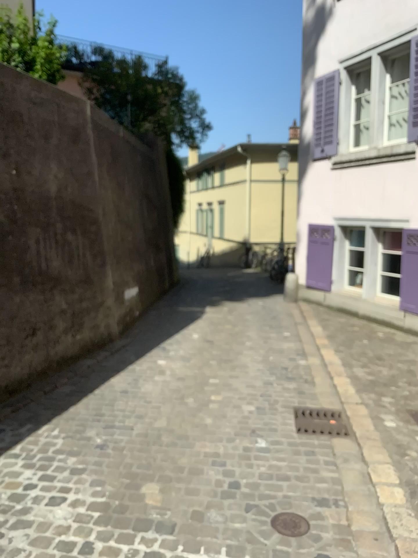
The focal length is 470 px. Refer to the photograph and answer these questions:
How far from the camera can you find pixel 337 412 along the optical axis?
3.62 m

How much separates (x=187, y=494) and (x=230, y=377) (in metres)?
2.05

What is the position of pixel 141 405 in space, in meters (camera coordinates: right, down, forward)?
(-0.53, 0.99, 3.67)

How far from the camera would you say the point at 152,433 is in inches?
125

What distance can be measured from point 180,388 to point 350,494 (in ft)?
6.23

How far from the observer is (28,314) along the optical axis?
4027mm

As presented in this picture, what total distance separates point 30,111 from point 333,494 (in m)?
3.95

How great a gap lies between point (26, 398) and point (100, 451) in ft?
3.69

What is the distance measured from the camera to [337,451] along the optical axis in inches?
117

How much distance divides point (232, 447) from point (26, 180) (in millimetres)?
2852

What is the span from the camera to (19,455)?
2.84 metres

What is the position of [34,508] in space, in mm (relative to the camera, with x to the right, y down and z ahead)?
(-860, 1132, 2324)

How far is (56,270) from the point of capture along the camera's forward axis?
4.51 meters

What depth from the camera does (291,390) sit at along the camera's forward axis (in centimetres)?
414

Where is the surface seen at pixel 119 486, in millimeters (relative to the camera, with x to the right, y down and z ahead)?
(-479, 1109, 2514)

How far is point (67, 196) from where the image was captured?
4.78 metres

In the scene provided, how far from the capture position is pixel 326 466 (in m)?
2.78
